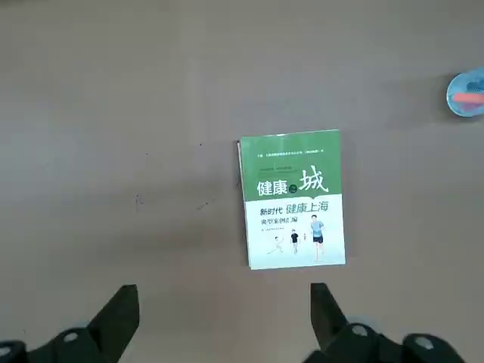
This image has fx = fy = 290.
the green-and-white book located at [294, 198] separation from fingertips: 37.8 cm
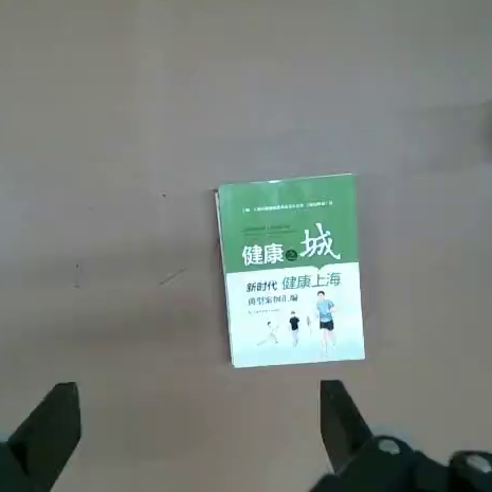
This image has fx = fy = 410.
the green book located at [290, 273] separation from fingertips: 38.3 cm
